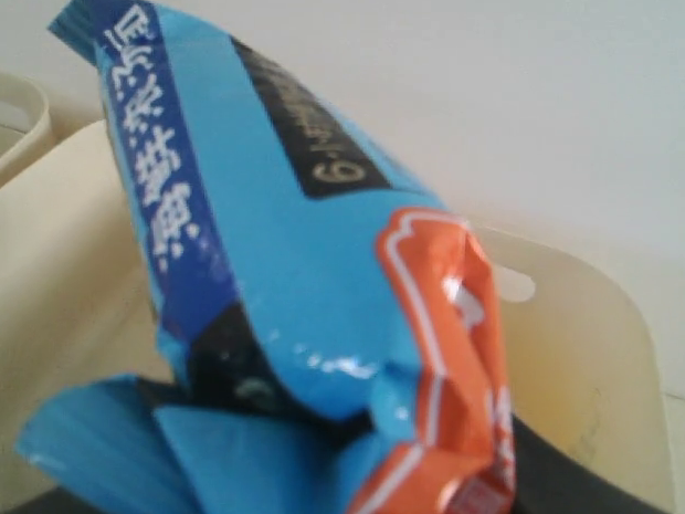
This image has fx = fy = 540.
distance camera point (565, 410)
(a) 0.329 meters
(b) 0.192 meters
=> a
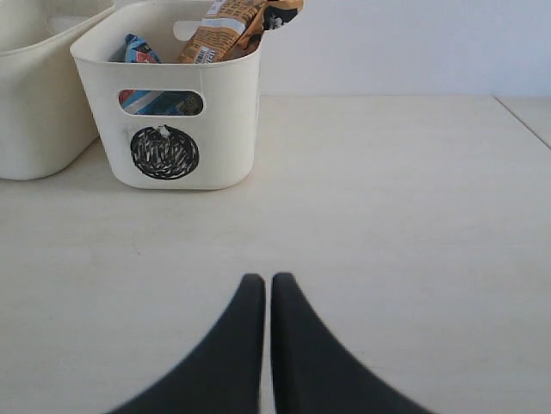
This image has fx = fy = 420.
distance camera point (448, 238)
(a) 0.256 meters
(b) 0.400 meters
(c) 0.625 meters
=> b
